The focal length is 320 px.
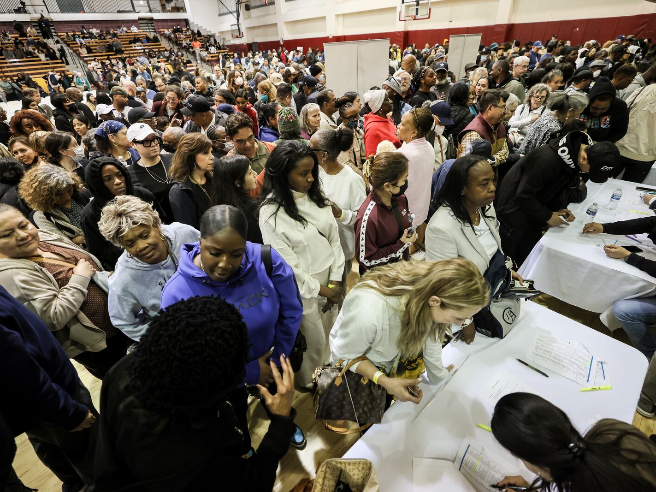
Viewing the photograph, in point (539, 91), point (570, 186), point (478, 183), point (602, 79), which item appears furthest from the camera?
point (539, 91)

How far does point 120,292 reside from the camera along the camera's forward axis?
5.55ft

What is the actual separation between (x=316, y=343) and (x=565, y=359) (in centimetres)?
147

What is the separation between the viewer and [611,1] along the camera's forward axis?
10342 millimetres

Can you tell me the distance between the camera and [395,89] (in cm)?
433

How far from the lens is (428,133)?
296 centimetres

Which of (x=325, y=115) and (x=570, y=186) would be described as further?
(x=325, y=115)

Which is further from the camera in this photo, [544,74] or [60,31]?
[60,31]

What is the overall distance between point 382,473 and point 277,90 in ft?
17.4

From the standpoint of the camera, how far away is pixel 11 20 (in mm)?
20379

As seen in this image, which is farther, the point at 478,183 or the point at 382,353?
the point at 478,183

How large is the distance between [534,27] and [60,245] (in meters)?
16.3

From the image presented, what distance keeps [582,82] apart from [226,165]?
5.46m

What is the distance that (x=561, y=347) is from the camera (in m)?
1.74

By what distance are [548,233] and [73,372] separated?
351 centimetres

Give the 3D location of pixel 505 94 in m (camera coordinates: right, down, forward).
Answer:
(1.89, -1.61, 3.36)

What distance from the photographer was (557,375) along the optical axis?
5.25 ft

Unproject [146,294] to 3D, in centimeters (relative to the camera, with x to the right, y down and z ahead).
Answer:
(-98, 26, 174)

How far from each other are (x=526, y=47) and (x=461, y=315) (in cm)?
1262

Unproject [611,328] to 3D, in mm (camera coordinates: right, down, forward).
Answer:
(2226, 651, 2449)

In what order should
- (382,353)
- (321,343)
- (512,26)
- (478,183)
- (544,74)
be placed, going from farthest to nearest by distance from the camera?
(512,26) → (544,74) → (321,343) → (478,183) → (382,353)

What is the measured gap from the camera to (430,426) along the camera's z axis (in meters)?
1.41

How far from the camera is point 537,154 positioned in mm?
2702
